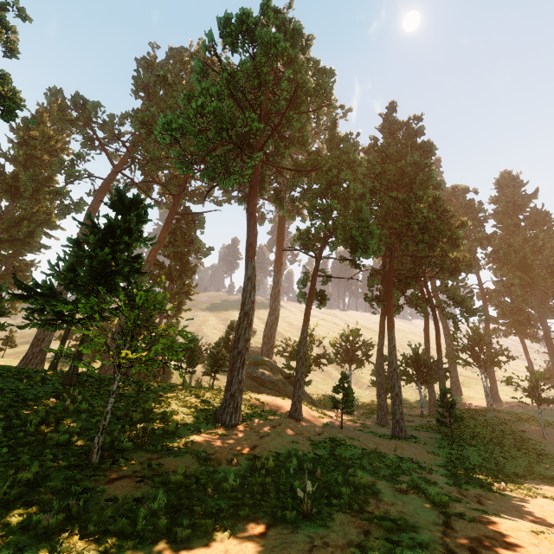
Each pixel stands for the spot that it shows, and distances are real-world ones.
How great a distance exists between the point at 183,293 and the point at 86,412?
84.3 feet

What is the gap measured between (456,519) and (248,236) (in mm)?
14780

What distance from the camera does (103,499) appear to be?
6594 millimetres

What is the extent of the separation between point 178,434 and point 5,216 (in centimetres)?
4520

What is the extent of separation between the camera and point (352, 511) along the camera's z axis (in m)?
7.34

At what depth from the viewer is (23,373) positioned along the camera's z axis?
13.9 metres

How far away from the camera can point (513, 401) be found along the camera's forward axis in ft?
114

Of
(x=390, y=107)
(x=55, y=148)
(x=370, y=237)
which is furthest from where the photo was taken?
(x=55, y=148)

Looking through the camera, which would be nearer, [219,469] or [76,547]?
[76,547]

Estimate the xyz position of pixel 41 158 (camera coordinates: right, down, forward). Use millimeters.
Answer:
(-33672, -16929, 39688)

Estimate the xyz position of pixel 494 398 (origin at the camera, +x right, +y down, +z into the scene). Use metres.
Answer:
(25.99, 14.52, 33.06)

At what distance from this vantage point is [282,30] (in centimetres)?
2509

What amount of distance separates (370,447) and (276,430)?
19.9ft

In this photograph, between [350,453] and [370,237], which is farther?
[370,237]

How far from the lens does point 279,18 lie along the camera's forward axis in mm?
25641

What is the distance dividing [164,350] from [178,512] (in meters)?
4.06

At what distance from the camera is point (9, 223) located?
3712 cm

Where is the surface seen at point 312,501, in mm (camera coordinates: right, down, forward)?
(977, 6263, 7723)

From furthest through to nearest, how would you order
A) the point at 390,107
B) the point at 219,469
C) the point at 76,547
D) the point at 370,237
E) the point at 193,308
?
the point at 193,308, the point at 390,107, the point at 370,237, the point at 219,469, the point at 76,547

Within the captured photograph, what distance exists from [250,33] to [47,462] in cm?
2228

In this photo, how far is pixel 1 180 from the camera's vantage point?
3588 cm

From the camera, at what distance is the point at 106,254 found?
42.9 feet

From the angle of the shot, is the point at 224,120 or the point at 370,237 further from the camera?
the point at 370,237
